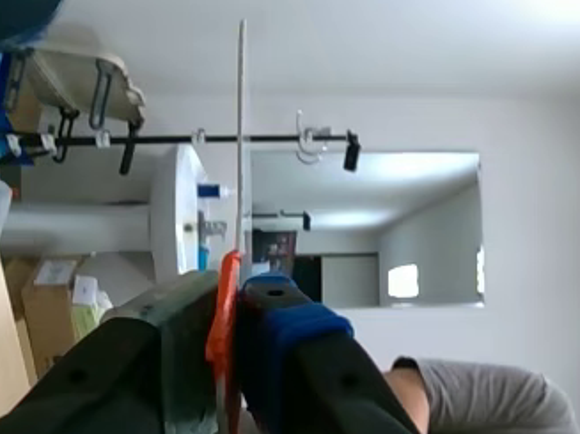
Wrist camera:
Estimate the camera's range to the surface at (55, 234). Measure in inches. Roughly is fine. The camera is 88 in from the surface at (55, 234).
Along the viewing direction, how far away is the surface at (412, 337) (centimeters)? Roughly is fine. Roughly 249 cm.
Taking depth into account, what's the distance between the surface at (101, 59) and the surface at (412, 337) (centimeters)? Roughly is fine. Just about 140 cm.
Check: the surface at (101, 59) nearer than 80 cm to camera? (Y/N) N.
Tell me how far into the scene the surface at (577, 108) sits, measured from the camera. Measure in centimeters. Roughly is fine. The camera is 258 cm from the surface at (577, 108).
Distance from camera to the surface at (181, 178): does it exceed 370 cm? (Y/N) N.
